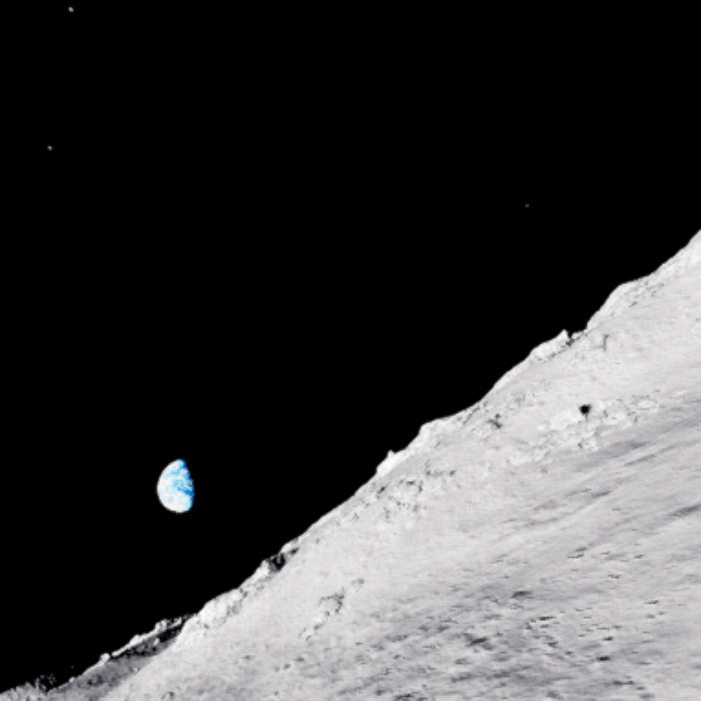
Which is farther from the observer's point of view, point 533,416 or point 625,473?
point 533,416

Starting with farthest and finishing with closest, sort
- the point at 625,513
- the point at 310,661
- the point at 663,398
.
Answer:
1. the point at 663,398
2. the point at 310,661
3. the point at 625,513

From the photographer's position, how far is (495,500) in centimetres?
3664

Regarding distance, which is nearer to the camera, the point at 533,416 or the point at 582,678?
the point at 582,678

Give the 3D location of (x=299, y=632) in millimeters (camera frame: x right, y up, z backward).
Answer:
(-3330, -18709, -36896)

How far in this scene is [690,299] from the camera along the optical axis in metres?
49.4

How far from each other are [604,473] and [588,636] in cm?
1680

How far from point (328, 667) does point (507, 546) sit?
10.9m

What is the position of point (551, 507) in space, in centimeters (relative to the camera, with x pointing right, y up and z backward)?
(1085, -852, -2967)

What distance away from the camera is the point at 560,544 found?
23.0m

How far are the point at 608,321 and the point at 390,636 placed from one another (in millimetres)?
45597

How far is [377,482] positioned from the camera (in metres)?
63.3

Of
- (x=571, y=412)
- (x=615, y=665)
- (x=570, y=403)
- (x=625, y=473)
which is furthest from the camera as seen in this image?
(x=570, y=403)

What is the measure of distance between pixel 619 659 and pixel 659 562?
446 centimetres

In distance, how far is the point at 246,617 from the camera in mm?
50157

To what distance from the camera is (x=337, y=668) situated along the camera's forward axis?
26342 mm

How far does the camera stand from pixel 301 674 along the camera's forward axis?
1165 inches

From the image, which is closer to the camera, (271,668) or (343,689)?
(343,689)

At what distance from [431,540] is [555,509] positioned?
431 inches

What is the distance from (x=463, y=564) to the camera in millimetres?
30018

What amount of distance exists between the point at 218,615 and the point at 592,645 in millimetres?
47519

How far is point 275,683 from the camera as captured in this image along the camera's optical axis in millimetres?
30986

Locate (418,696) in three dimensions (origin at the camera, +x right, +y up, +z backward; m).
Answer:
(2.16, -11.09, -17.25)
